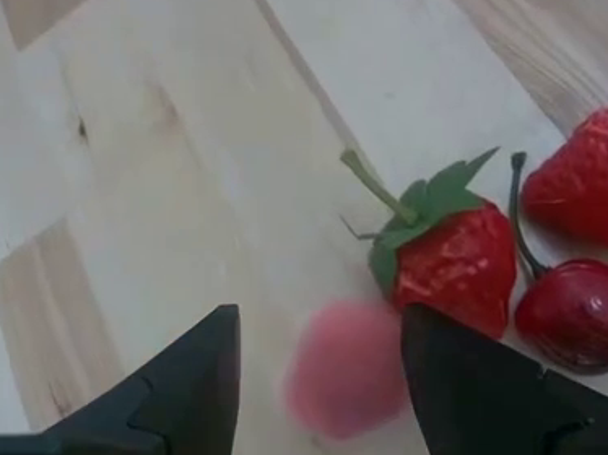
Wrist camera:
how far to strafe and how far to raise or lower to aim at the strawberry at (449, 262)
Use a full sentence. The sideways and vertical offset from the gripper's axis to the strawberry at (449, 262) is 2.5 cm to the right and 1.3 cm up.
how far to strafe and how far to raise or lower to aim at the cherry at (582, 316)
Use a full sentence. The sideways and vertical offset from the gripper's axis to the cherry at (582, 316) is 5.3 cm to the right and 0.3 cm up.
